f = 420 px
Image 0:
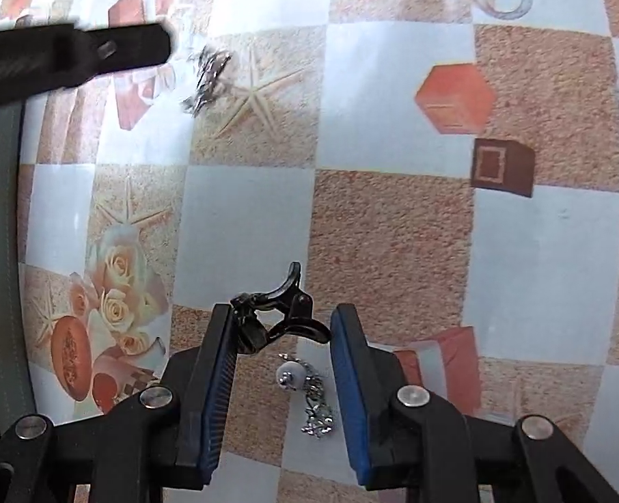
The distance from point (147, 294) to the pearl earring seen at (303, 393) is 9.0cm.
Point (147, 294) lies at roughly 19.7cm from the camera.
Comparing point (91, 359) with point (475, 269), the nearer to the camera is point (475, 269).
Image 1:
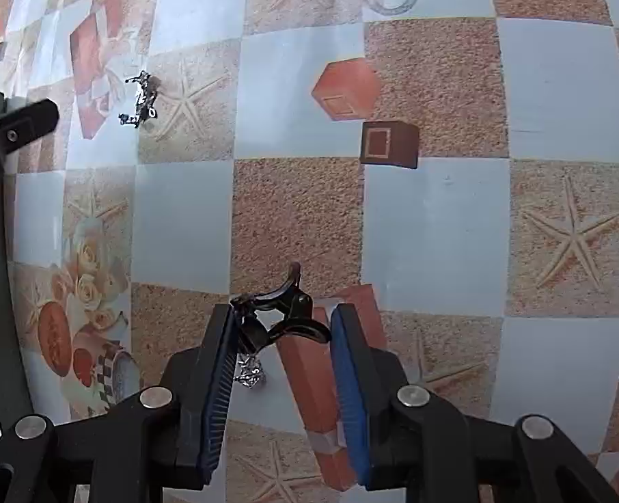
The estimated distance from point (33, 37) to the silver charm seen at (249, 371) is 30.7cm.
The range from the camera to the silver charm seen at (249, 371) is 19.9cm.
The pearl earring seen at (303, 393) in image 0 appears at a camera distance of 17.2cm.
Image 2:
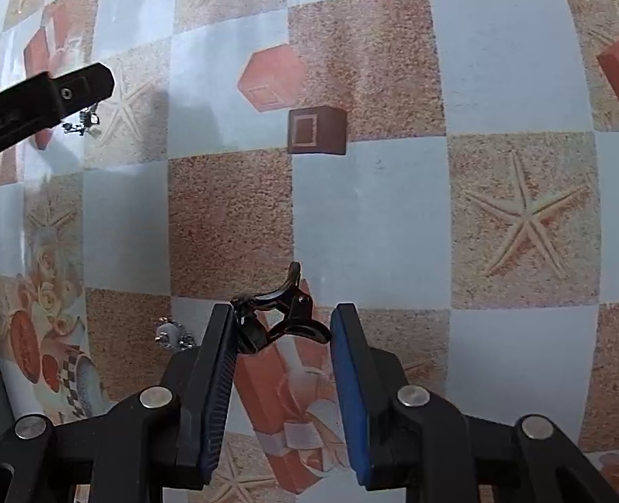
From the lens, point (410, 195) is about 15.9cm away.
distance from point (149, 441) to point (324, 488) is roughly 14.2cm
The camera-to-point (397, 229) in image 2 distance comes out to 16.2cm.
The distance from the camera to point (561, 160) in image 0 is 13.9cm.
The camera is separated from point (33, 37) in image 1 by 25.5cm.
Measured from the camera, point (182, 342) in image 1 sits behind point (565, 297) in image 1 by 5.8cm.
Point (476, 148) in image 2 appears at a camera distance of 14.9cm.
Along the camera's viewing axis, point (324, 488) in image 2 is 17.7cm out.
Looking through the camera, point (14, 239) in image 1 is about 26.0cm away.
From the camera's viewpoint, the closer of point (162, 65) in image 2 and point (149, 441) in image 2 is point (149, 441) in image 2.
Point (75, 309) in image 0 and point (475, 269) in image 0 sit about 20.9cm from each other.
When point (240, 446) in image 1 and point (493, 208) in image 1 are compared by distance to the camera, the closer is point (493, 208) in image 1.
